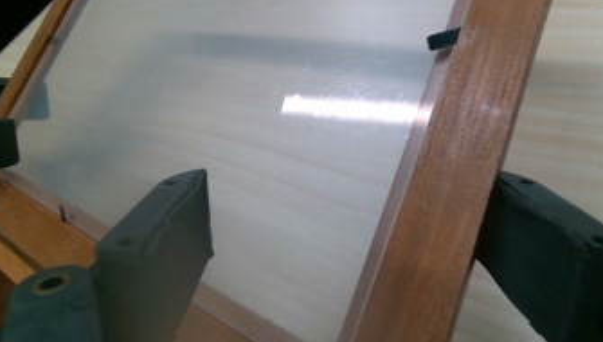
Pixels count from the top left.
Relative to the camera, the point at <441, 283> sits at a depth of 3.0in.
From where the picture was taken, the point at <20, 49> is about 16.7in away.
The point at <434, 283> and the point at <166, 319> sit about 2.1in from each other.
